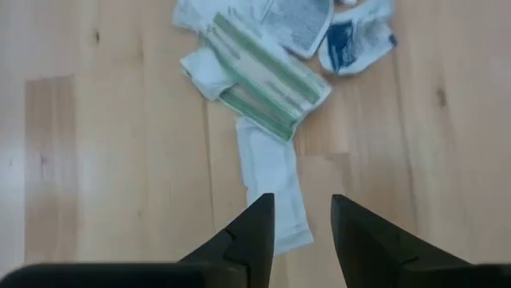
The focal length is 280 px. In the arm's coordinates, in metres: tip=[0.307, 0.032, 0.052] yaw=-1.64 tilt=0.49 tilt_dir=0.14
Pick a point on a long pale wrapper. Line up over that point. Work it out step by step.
Long pale wrapper: pixel (274, 176)
Spot straight below the gripper: (304, 199)
Gap right in the image ≈ -0.018 m
Gap up in the image ≈ 0.014 m
Image right, in the arm's axes = (cos(yaw), sin(yaw)) = (cos(-1.64), sin(-1.64)) = (-0.069, -0.998)
Image up, in the arm's axes = (-sin(yaw), cos(yaw)) = (0.998, -0.069)
Move = gap right × image right + gap up × image up = -0.018 × (-0.069, -0.998) + 0.014 × (0.998, -0.069) = (0.015, 0.017) m
New position = tip + move = (0.307, 0.032) + (0.015, 0.017) = (0.322, 0.049) m
Distance to move = √(0.015² + 0.017²) = 0.023 m
Lined up before the move (within 0.02 m)? 0.023 ≥ 0.02, so no
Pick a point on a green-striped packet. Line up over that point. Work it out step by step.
Green-striped packet: pixel (260, 82)
Spot straight below the gripper: (304, 199)
Gap right in the image ≈ -0.027 m
Gap up in the image ≈ 0.070 m
Image right, in the arm's axes = (cos(yaw), sin(yaw)) = (cos(-1.64), sin(-1.64)) = (-0.069, -0.998)
Image up, in the arm's axes = (-sin(yaw), cos(yaw)) = (0.998, -0.069)
Move = gap right × image right + gap up × image up = -0.027 × (-0.069, -0.998) + 0.070 × (0.998, -0.069) = (0.072, 0.022) m
New position = tip + move = (0.307, 0.032) + (0.072, 0.022) = (0.379, 0.054) m
Distance to move = √(0.072² + 0.022²) = 0.075 m
Lined up before the move (within 0.02 m)? 0.075 ≥ 0.02, so no
